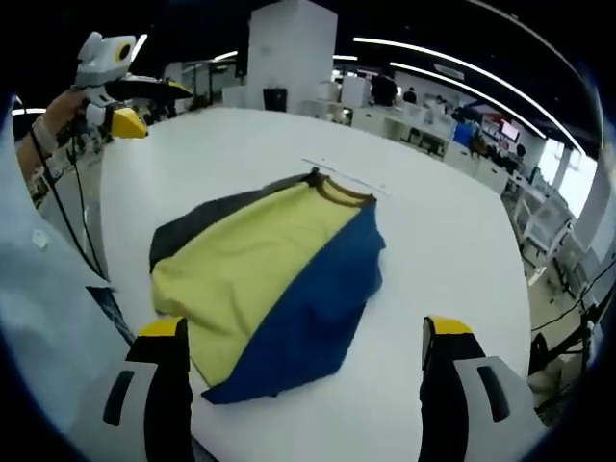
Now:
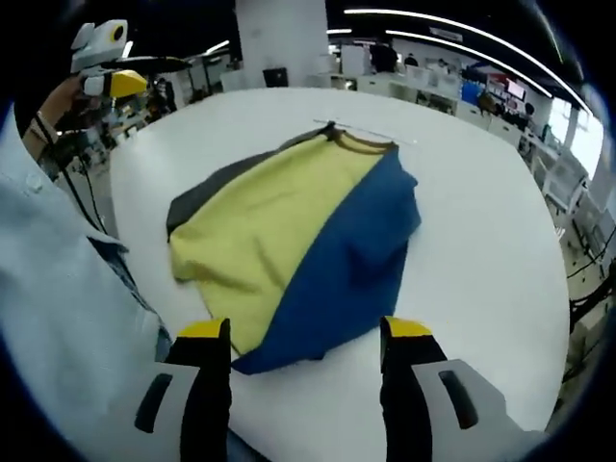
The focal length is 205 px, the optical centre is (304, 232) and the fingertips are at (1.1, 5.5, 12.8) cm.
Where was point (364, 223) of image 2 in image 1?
[328, 283]
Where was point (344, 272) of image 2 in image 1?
[301, 330]
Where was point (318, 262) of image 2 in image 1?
[281, 317]
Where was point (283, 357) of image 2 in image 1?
[246, 392]
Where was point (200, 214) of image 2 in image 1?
[182, 252]
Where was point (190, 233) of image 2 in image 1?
[171, 270]
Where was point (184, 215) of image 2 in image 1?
[167, 249]
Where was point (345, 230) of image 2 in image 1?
[309, 288]
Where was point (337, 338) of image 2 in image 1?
[291, 382]
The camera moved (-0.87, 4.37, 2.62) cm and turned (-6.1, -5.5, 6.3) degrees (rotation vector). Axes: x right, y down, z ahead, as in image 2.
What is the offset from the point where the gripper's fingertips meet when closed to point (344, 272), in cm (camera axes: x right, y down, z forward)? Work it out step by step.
Same point in image 1: (301, 330)
Lens distortion: too large to triangulate
Estimated depth ~ 17.7 cm
Right of the camera ~ 3.5 cm
Down from the camera ~ 3.6 cm
From the fingertips = (right, down, depth) - fingertips = (3.5, 3.6, 17.7) - (1.1, 5.5, 12.8) = (2.4, -1.9, 4.9) cm
If I closed now, would that point be between the fingertips? no
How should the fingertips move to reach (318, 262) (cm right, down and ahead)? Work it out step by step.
Same point in image 1: (281, 317)
Lens distortion: too large to triangulate
Estimated depth ~ 17.5 cm
Right of the camera = (x - centre x) * depth / focal length = (318 - 304) * 17.5 / 205 = 1.2 cm
Down from the camera = (y - centre y) * depth / focal length = (262 - 232) * 17.5 / 205 = 2.6 cm
From the fingertips = (right, down, depth) - fingertips = (1.2, 2.6, 17.5) - (1.1, 5.5, 12.8) = (0.1, -2.9, 4.7) cm
If I closed now, would that point be between the fingertips? no
